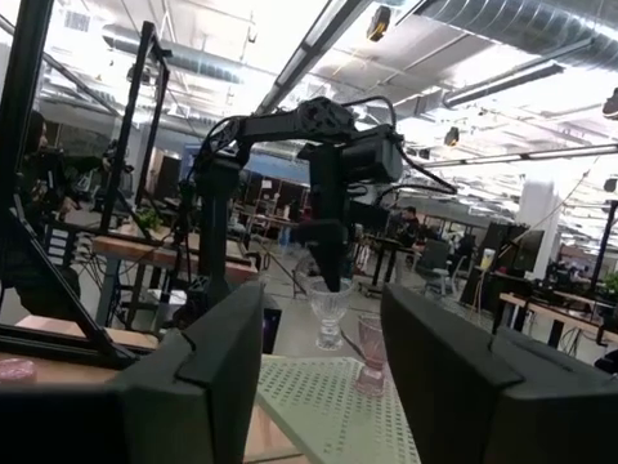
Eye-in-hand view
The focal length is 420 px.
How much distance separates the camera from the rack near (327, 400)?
1.6 ft.
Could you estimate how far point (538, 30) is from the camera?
8.8 ft.
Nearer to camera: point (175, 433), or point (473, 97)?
Point (175, 433).
